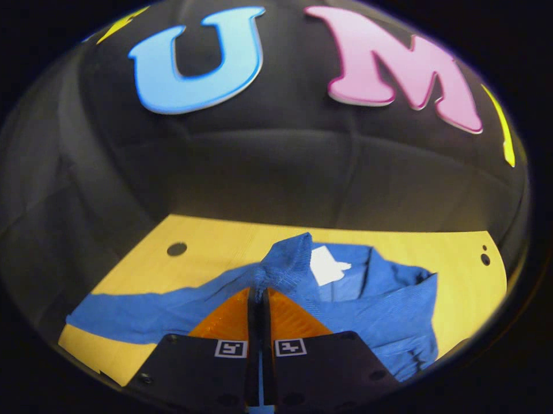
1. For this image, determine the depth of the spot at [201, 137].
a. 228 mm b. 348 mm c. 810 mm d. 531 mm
b
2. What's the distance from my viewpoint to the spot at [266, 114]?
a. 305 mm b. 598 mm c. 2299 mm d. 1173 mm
a
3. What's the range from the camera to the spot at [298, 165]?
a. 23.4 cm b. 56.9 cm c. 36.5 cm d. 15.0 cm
c
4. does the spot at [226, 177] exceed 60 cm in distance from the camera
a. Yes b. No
b
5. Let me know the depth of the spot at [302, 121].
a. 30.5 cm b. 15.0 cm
a
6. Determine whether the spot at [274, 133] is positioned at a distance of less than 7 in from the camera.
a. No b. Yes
a
